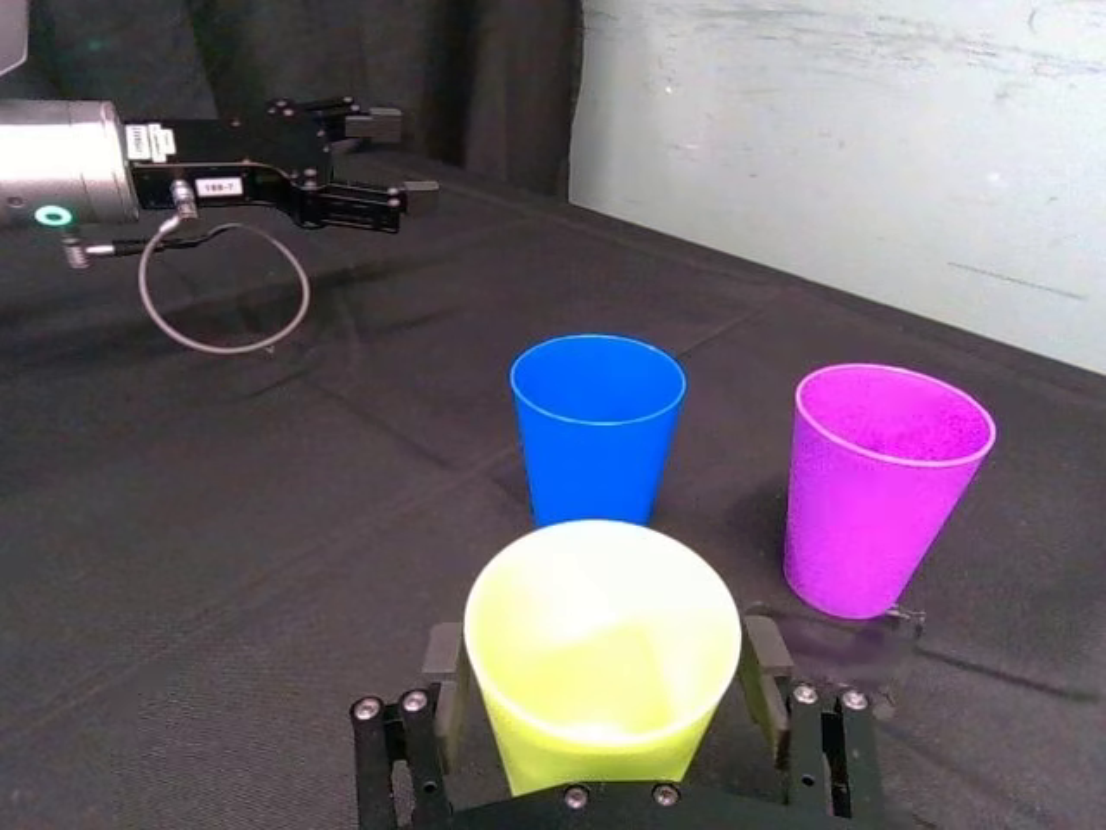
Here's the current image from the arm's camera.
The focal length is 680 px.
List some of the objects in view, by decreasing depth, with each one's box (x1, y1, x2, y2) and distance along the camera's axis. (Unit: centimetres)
blue cup: [510, 334, 686, 527]; 29.2 cm
purple cup: [785, 365, 997, 619]; 21.1 cm

